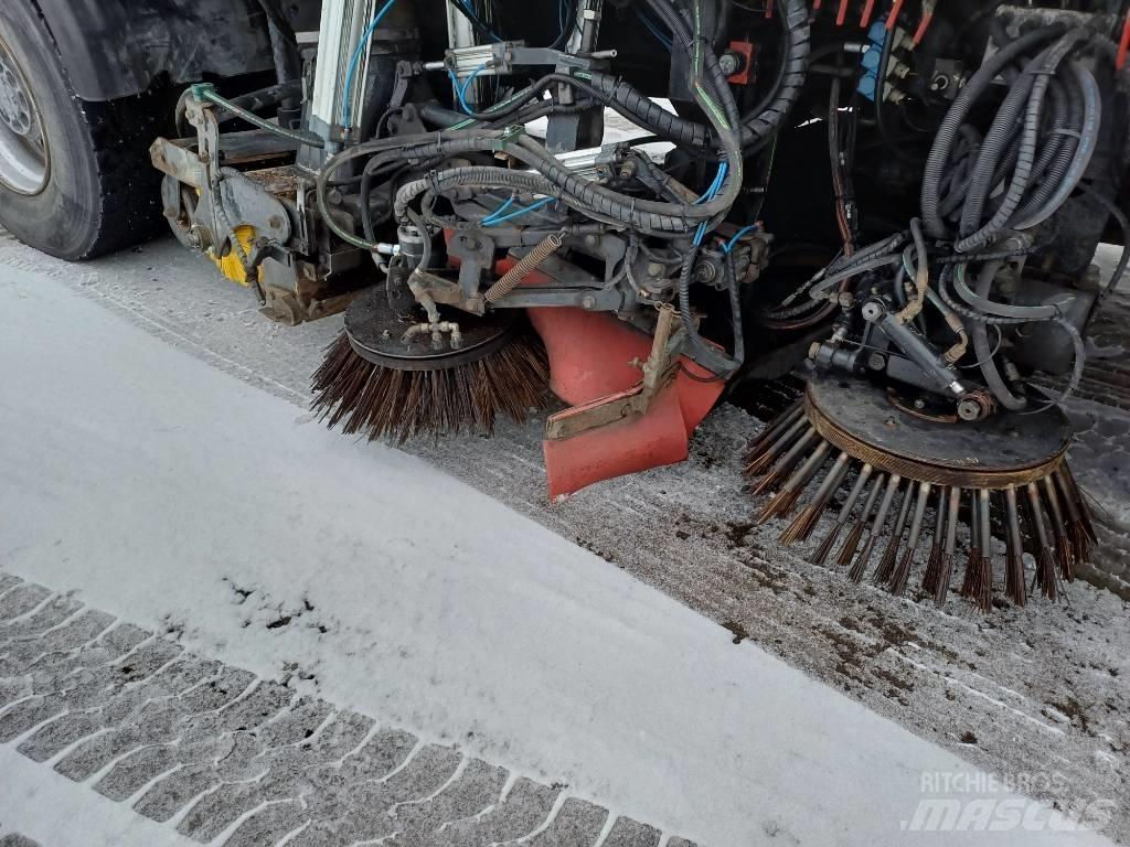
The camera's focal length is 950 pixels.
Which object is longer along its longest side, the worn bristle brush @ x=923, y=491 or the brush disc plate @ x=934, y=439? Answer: worn bristle brush
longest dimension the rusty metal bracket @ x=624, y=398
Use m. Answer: 0.37
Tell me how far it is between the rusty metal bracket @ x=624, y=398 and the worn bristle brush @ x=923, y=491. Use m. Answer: 0.64
